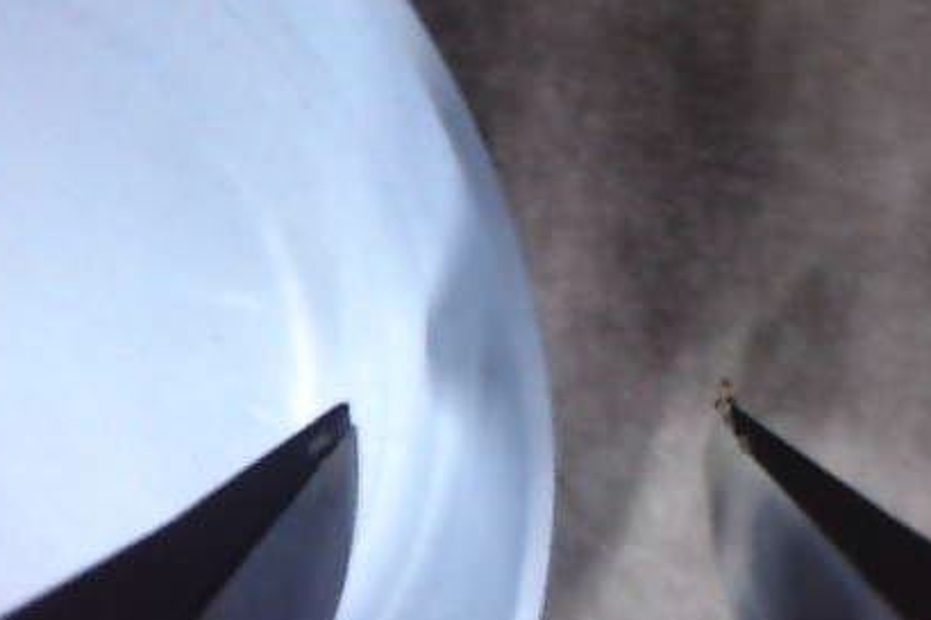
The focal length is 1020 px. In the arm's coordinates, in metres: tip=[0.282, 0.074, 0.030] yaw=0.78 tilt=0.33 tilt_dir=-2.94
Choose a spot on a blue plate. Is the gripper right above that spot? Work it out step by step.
Blue plate: pixel (62, 146)
Spot straight below the gripper: (555, 457)
Offset right in the picture ~ -0.077 m
Offset up in the picture ~ 0.034 m
Picture right, in the arm's axes = (cos(yaw), sin(yaw)) = (cos(0.78), sin(0.78)) = (0.711, 0.703)
Picture up, in the arm's axes = (-sin(yaw), cos(yaw)) = (-0.703, 0.711)
Move = offset right * picture right + offset up * picture up = -0.077 * (0.711, 0.703) + 0.034 * (-0.703, 0.711) = (-0.079, -0.030) m
New position = tip + move = (0.282, 0.074) + (-0.079, -0.030) = (0.203, 0.044) m
Length of the move = sqrt((-0.079)**2 + (-0.030)**2) = 0.085 m
Lined up (within 0.02 m)? 0.085 >= 0.02, so no
